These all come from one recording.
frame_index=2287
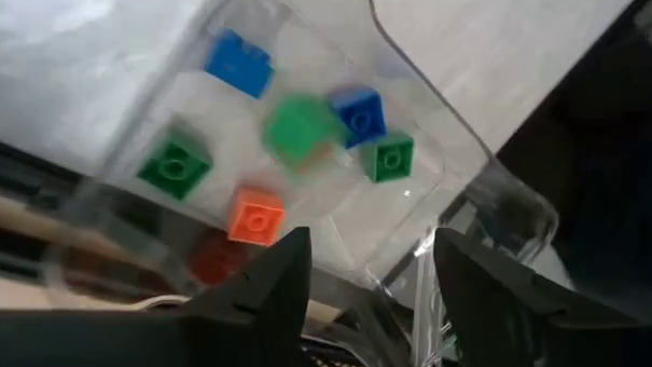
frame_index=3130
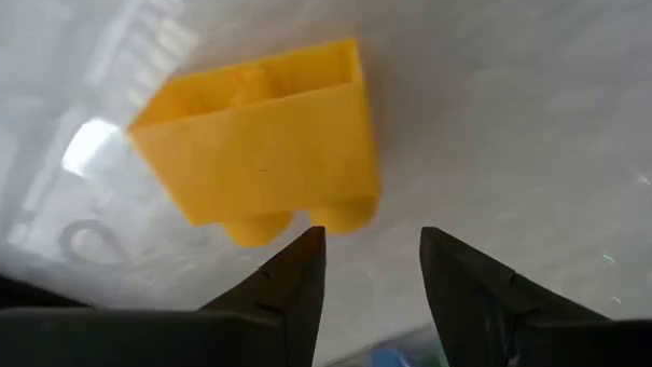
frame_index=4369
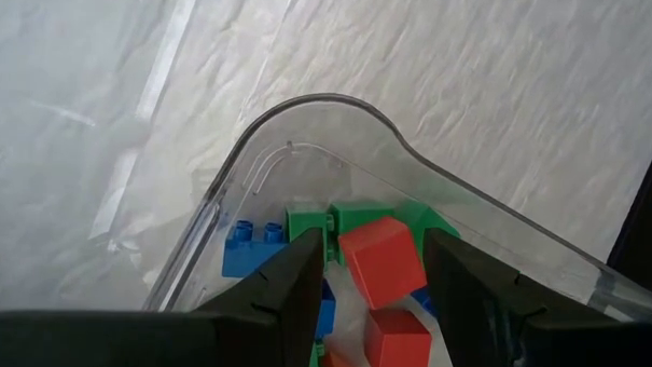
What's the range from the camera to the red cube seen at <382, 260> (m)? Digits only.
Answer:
0.170
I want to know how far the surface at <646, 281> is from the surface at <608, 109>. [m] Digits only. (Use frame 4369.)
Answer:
0.138
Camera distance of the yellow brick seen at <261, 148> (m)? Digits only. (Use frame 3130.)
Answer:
0.092
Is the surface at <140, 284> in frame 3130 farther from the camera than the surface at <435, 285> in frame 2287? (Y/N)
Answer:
N
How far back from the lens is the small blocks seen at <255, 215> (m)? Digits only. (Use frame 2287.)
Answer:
0.242
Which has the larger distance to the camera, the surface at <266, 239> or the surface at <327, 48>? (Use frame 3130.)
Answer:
surface at <266, 239>
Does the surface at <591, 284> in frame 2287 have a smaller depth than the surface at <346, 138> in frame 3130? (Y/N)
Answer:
N
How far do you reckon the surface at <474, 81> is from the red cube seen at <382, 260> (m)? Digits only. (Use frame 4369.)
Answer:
0.139
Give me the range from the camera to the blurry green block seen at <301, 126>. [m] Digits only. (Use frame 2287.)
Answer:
0.251
